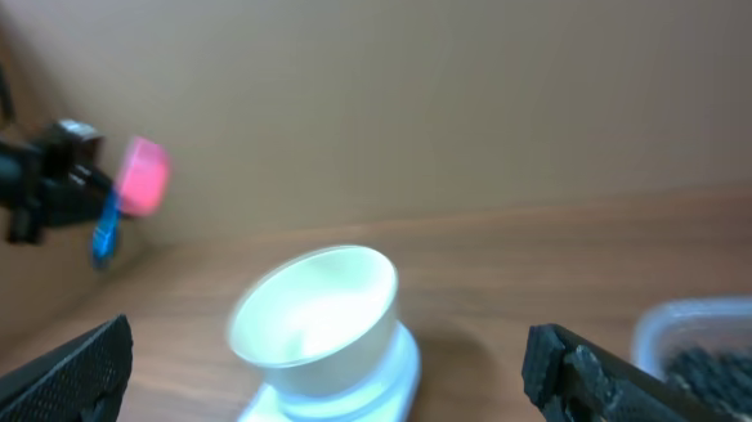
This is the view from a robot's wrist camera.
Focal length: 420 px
The horizontal direction the pink scoop seen at [147, 166] must move in the image to reach the scale seen at [375, 400] is right.
Toward the scale seen at [375, 400], the pink scoop seen at [147, 166] must move in the image in this vertical direction: down.
